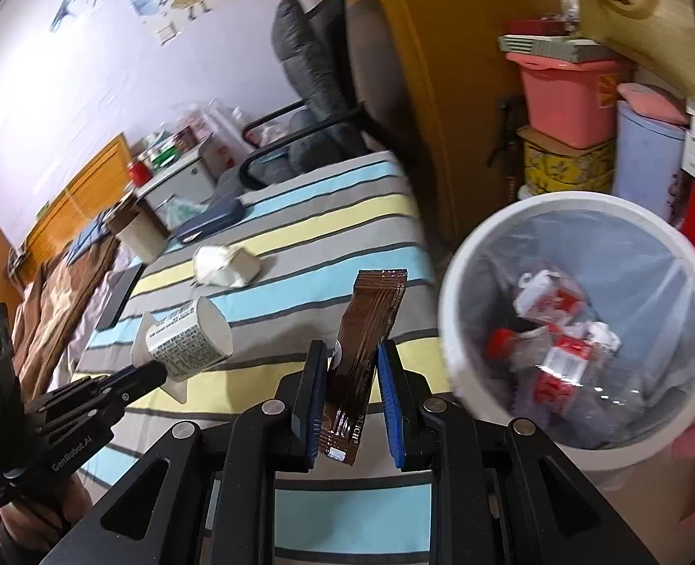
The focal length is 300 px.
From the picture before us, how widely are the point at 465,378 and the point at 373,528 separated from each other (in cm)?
11.0

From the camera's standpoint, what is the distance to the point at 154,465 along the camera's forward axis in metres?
0.051

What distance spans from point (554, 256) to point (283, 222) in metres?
0.345

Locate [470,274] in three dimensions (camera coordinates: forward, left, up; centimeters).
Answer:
(23.2, -10.3, 0.7)

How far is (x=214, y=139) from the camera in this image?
0.997 meters

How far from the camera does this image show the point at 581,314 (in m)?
0.231

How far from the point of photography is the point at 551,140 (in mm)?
509

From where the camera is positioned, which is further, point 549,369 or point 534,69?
point 534,69

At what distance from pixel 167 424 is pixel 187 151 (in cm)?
99.6

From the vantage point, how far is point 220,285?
0.340 meters

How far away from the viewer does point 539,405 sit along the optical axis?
7.06 inches

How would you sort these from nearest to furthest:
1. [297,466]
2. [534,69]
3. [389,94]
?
1. [297,466]
2. [534,69]
3. [389,94]

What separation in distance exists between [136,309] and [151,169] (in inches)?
32.17

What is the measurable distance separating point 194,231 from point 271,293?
26.6 cm

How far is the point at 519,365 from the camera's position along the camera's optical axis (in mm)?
208

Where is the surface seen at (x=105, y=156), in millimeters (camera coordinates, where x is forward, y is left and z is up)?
(962, 1159, 596)

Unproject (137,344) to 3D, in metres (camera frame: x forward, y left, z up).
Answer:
(0.172, 0.152, -0.046)

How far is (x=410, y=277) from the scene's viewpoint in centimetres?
25.3

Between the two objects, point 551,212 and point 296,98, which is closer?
point 551,212

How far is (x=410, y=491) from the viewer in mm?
139

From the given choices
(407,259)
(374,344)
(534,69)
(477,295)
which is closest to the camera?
(374,344)

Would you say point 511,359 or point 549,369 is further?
point 511,359

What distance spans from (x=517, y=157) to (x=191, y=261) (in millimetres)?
787
